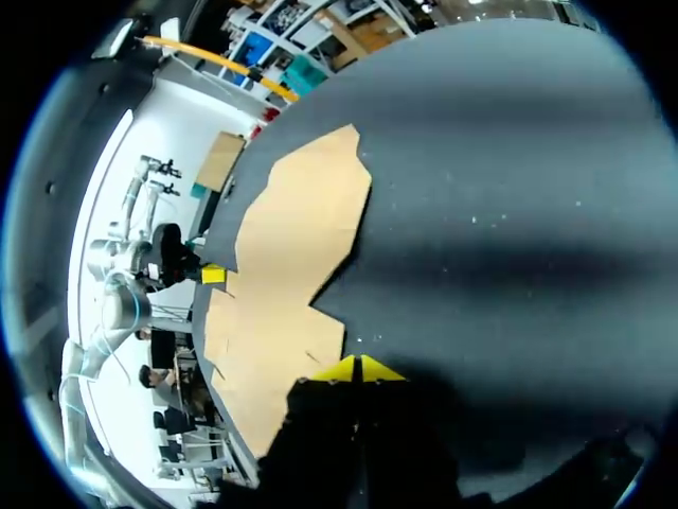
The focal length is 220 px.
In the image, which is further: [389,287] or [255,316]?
[255,316]

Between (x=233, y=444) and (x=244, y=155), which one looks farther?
(x=233, y=444)

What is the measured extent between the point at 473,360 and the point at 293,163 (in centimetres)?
28.9

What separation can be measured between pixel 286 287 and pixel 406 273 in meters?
0.120

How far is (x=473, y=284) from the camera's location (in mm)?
97

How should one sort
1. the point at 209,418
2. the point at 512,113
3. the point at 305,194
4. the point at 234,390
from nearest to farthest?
the point at 512,113
the point at 305,194
the point at 234,390
the point at 209,418

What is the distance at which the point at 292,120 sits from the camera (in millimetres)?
354

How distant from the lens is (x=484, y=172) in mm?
102

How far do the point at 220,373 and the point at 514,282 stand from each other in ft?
1.306

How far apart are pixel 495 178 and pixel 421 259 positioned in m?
0.064

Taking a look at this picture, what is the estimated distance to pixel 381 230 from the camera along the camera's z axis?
0.468 ft

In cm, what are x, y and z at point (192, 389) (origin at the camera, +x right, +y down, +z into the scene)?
(-159.0, 115.1, 151.3)

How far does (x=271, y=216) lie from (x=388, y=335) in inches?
8.49

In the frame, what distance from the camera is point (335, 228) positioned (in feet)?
0.559

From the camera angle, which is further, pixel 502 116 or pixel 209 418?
pixel 209 418

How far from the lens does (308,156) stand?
0.241 metres

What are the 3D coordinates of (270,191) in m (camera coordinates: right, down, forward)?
(-0.122, -0.117, 0.291)

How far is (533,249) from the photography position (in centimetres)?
7.9

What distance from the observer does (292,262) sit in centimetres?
20.1

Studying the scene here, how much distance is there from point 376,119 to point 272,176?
0.638 ft

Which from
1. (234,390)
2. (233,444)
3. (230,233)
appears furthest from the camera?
(233,444)

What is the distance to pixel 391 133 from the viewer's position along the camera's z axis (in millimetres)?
159

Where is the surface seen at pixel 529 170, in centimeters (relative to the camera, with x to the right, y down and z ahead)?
(9.5, -5.5, 8.3)
